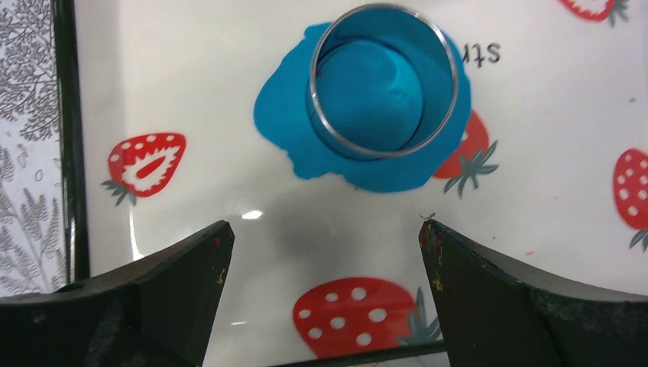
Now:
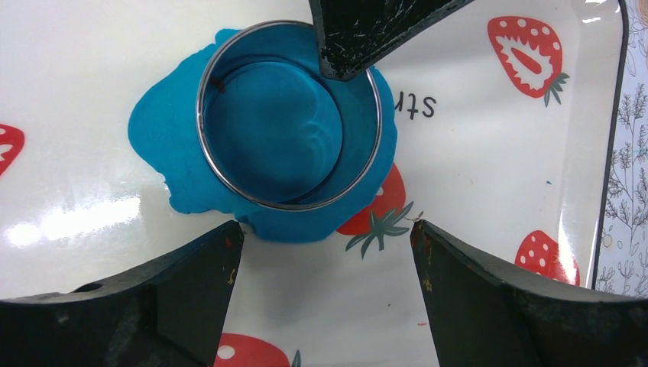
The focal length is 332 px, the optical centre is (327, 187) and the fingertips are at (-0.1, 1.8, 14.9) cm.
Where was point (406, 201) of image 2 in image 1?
[490, 141]
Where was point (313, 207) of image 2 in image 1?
[409, 151]
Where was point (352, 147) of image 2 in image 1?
[432, 102]
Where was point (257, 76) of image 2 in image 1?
[344, 56]
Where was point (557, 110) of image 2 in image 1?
[626, 27]
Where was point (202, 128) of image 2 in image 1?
[318, 104]
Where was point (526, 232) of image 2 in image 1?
[618, 152]
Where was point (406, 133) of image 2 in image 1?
[477, 81]
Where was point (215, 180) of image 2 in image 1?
[325, 147]
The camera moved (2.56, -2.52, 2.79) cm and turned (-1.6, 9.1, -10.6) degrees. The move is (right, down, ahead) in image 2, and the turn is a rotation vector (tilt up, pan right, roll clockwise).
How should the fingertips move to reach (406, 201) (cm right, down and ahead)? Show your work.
Same point in image 1: (490, 141)
Lens distortion: small
Without the rotation = (490, 141) rotated by (1.6, -9.1, 10.6) degrees = (435, 159)
Parallax in y = 159 − 201 = -42 px
Pixels from centre = 159 − 187 = -28 px
Depth = (focal length × move down − pixels from centre × move ahead) ÷ parallax = (332 × (-2.52) − (-28) × 2.79) ÷ (-42) = (-836.64 − (-78.12)) ÷ (-42) = -758.52 ÷ (-42) = 18.1 cm
Right of the camera = (x − centre x) × depth ÷ focal length = (406 − 327) × 18.1 ÷ 332 = 4.3 cm
Down from the camera = (y − centre y) × depth ÷ focal length = (201 − 187) × 18.1 ÷ 332 = 0.8 cm
From the fingertips = (right, down, depth) − fingertips = (4.3, 0.8, 18.1) − (-0.1, 1.8, 14.9) = (4.4, -1.0, 3.2) cm
Is that point where the fingertips would close? no
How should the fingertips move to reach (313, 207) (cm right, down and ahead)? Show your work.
Same point in image 1: (409, 151)
Lens distortion: small
Without the rotation = (409, 151) rotated by (1.6, -9.1, 10.6) degrees = (361, 153)
Parallax in y = 153 − 207 = -54 px
Pixels from centre = 153 − 187 = -34 px
Depth = (focal length × move down − pixels from centre × move ahead) ÷ parallax = (332 × (-2.52) − (-34) × 2.79) ÷ (-54) = (-836.64 − (-94.86)) ÷ (-54) = -741.78 ÷ (-54) = 13.7 cm
Right of the camera = (x − centre x) × depth ÷ focal length = (313 − 327) × 13.7 ÷ 332 = -0.6 cm
Down from the camera = (y − centre y) × depth ÷ focal length = (207 − 187) × 13.7 ÷ 332 = 0.8 cm
From the fingertips = (right, down, depth) − fingertips = (-0.6, 0.8, 13.7) − (-0.1, 1.8, 14.9) = (-0.5, -1.0, -1.2) cm
Is that point where the fingertips would close? maybe
